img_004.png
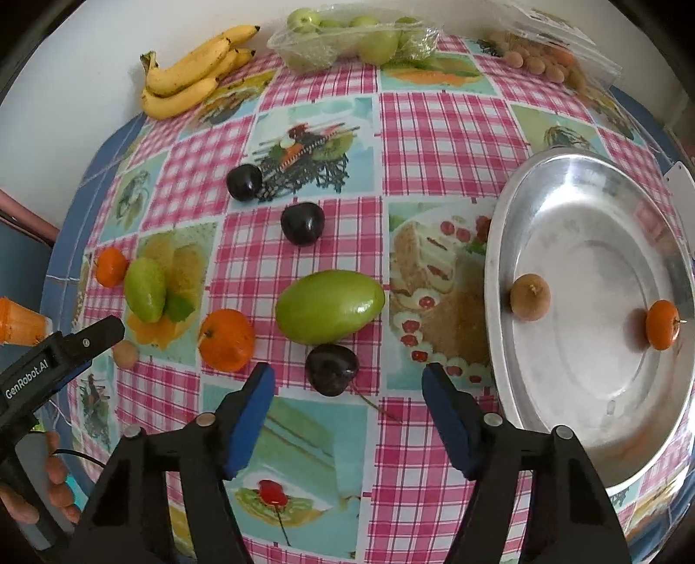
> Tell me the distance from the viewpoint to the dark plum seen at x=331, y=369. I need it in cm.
Approx. 13.0cm.
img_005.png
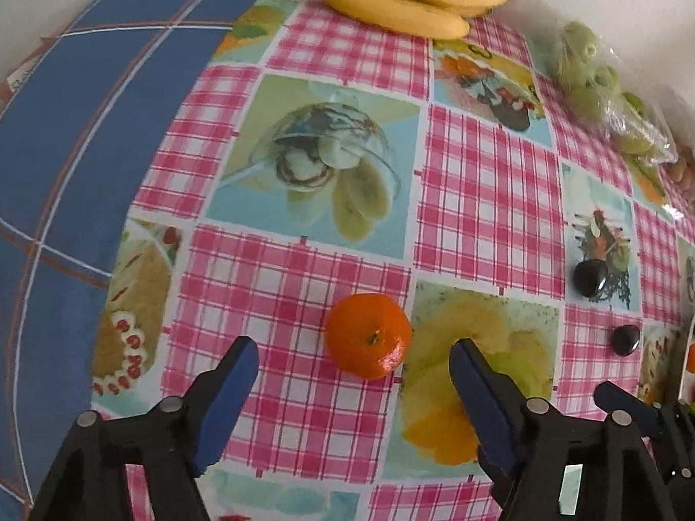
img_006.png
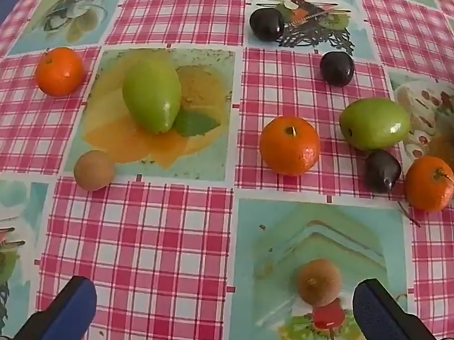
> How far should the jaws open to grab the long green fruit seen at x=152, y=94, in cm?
Approx. 3.9cm.
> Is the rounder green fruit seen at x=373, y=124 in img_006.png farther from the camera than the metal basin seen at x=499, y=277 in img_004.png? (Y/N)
Y.
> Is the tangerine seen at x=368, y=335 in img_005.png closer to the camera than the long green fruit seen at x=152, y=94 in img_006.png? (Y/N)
Y.
